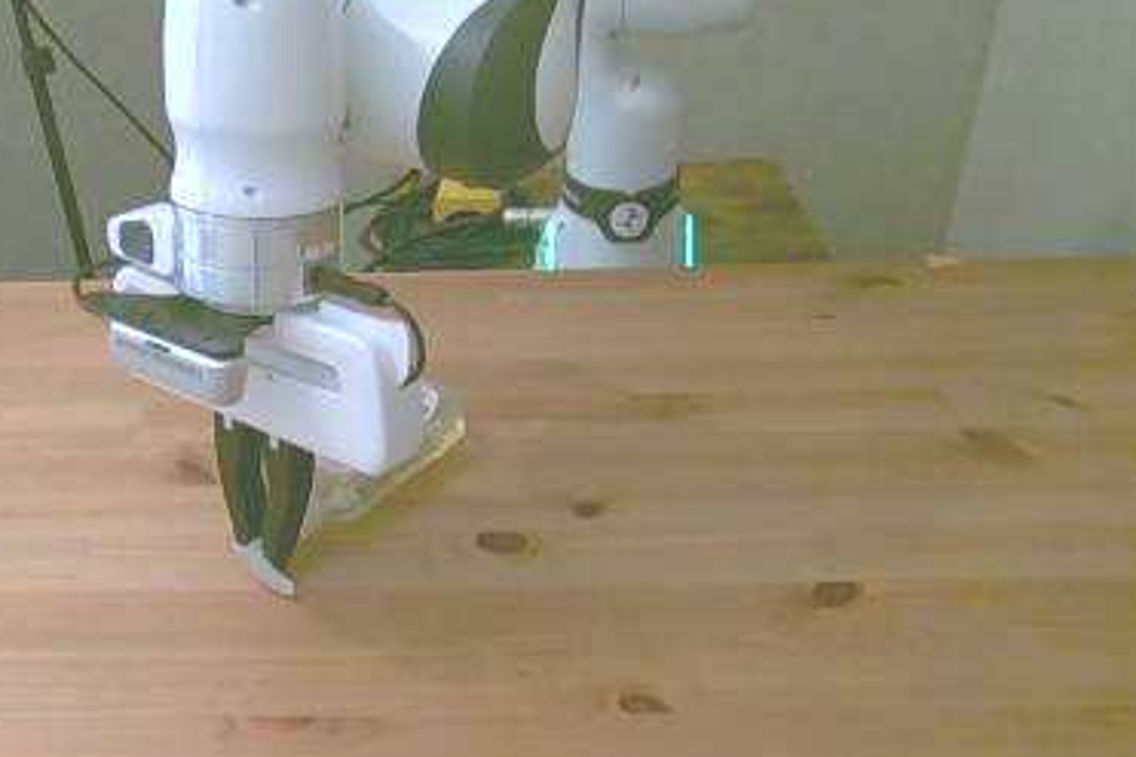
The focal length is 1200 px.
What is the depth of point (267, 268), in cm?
58.3
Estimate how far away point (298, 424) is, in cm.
62.0
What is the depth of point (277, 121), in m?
0.554
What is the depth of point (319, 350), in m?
0.594
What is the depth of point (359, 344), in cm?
57.7
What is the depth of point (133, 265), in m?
0.649
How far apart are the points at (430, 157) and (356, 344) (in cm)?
10.8
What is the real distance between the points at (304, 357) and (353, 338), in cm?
4.0
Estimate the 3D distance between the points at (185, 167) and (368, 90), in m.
0.100
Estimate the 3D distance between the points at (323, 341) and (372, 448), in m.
0.058
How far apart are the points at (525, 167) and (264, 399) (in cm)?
18.1
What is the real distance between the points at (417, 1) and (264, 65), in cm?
10.2
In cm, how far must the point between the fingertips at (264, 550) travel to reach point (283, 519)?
3.8
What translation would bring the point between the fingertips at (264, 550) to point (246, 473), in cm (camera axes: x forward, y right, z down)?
-2.1, -0.7, -4.7
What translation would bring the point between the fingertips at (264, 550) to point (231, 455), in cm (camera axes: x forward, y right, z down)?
-2.8, -1.5, -5.8
